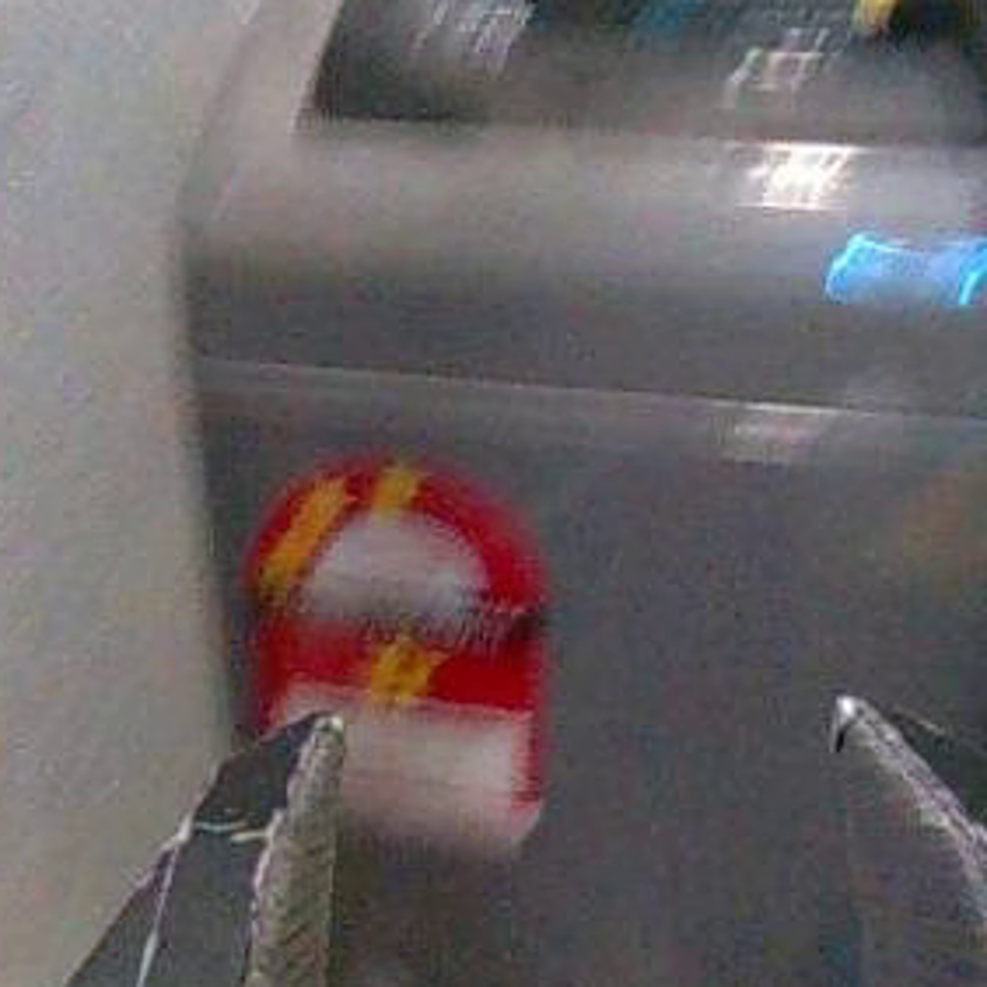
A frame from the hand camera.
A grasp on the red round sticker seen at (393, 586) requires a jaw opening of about 79 mm.
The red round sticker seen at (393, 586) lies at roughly 363 mm from the camera.
